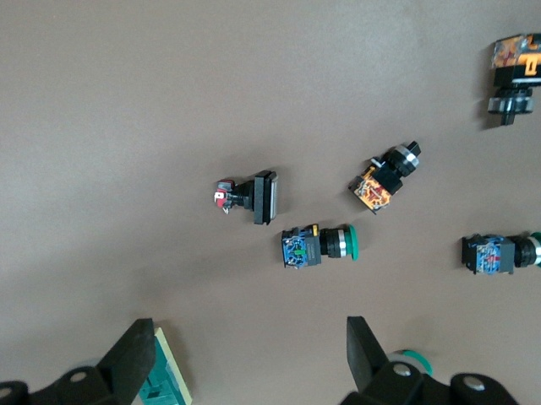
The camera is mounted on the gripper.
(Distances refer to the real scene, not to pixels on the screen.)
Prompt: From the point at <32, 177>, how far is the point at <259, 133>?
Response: Approx. 25.3 centimeters

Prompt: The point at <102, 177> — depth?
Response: Approx. 35.0 centimeters

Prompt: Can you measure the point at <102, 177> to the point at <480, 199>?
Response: Approx. 40.5 centimeters

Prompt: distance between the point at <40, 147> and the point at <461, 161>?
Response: Approx. 44.0 centimeters

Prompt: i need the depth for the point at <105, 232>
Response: Approx. 36.8 centimeters

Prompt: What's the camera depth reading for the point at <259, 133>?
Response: Approx. 33.3 centimeters

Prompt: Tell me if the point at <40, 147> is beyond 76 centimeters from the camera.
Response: No

